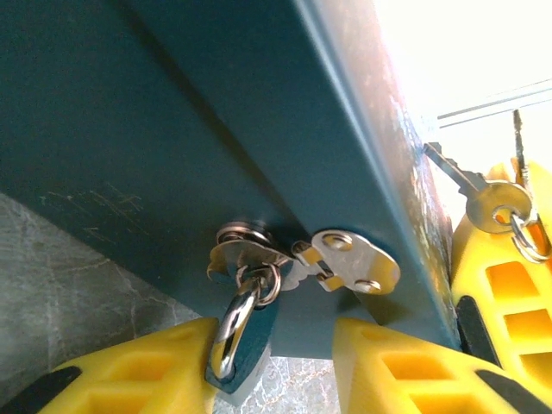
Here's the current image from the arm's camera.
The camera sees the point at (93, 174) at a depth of 61 mm.
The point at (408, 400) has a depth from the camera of 55 mm.
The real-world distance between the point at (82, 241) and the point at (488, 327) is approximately 108 mm.
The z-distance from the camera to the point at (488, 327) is 91 mm.
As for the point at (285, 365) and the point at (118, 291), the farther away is the point at (285, 365).
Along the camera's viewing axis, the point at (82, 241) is 82 mm out.
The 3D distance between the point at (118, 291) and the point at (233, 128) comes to 64 mm.
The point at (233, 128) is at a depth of 46 mm.
